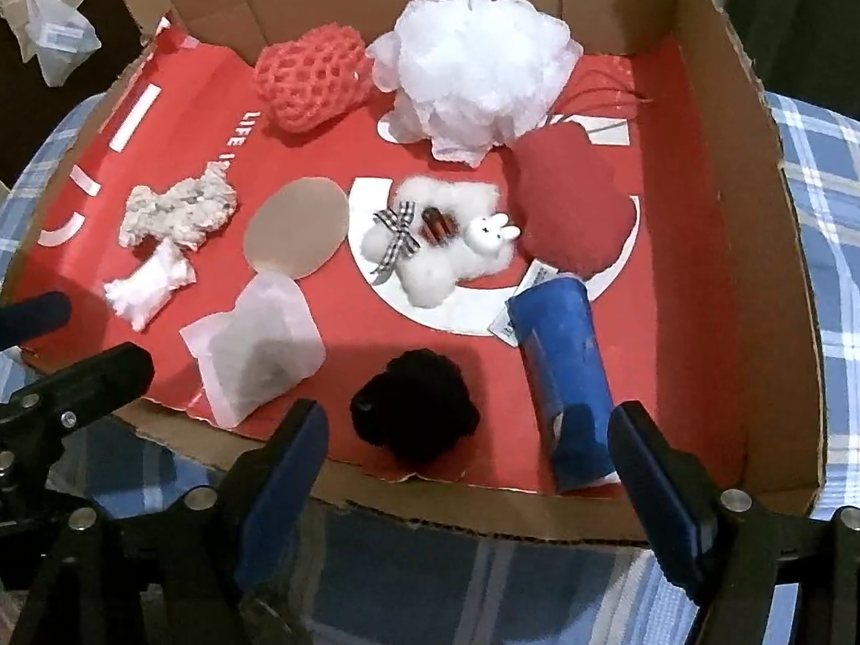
depth reading for the black pom-pom @ (x=414, y=410) (centimetres)	13.8
gripper opening for the red plush @ (x=580, y=219) (centimetres)	4.4
range to the red plush @ (x=580, y=219) (centimetres)	16.4
